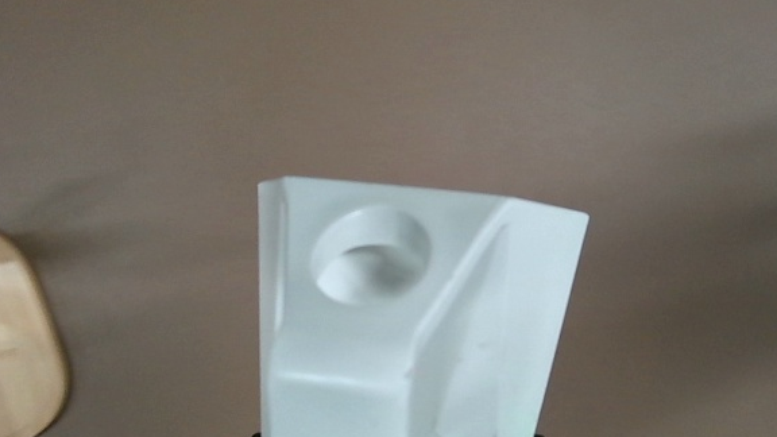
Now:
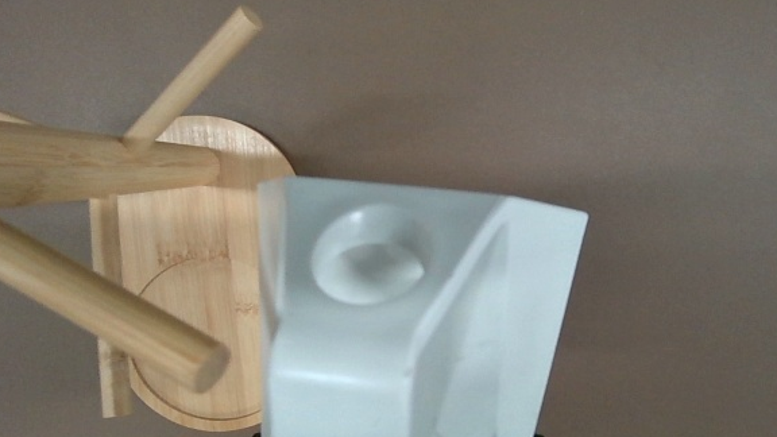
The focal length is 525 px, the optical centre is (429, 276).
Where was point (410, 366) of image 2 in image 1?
moved
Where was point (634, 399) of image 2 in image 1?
hidden
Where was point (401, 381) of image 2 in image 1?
moved
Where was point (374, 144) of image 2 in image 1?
[75, 212]
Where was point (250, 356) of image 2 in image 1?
[15, 387]
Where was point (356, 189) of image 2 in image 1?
moved
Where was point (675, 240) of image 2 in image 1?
hidden
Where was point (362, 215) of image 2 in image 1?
moved
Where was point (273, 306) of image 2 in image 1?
moved
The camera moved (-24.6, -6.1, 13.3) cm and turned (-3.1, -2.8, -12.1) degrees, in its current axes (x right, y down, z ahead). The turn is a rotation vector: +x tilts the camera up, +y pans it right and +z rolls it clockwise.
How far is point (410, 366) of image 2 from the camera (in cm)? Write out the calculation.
Match in image 1: it moved, so can't triangulate
Estimated depth ~ 9.1 cm
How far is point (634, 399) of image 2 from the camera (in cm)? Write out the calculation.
Match in image 1: hidden, so can't triangulate
Estimated depth ~ 42.6 cm
